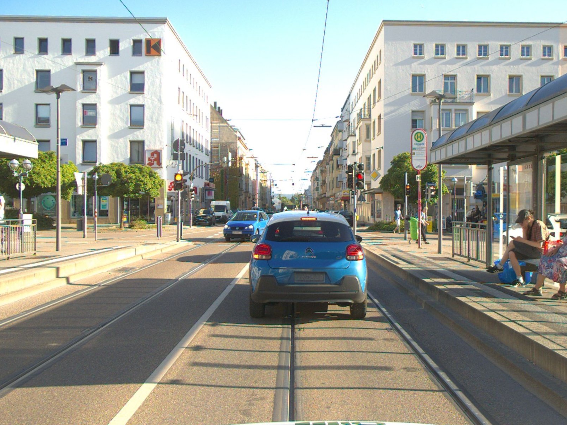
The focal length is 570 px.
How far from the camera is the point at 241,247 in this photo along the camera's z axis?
78.6 feet

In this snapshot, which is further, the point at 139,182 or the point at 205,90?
the point at 205,90

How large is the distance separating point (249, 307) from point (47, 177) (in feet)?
122

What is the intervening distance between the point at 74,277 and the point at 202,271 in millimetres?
3284

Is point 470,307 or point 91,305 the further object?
point 91,305

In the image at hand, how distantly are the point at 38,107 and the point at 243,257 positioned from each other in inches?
1646

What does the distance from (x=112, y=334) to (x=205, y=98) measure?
234 feet

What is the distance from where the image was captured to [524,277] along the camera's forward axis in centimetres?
926

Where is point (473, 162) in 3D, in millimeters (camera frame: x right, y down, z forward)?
(4208, -1053, 12501)

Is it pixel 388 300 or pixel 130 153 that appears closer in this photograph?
pixel 388 300

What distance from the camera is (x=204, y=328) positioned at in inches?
289

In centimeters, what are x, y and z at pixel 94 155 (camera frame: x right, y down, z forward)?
(-1738, -499, 5353)

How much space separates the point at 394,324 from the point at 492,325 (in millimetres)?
1615

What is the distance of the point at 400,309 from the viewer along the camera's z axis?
8.91 metres

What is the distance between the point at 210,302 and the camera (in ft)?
31.0

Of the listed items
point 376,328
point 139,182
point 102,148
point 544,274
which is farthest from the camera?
point 102,148

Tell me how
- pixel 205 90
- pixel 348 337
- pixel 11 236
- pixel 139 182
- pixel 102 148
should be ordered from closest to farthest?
pixel 348 337, pixel 11 236, pixel 139 182, pixel 102 148, pixel 205 90

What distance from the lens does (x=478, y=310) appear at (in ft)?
23.0

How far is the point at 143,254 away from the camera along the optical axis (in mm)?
17834

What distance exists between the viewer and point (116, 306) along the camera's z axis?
926 cm

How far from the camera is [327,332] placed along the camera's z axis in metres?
7.41

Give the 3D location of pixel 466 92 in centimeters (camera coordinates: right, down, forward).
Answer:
(1686, -1058, 5202)

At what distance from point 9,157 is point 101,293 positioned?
404 centimetres
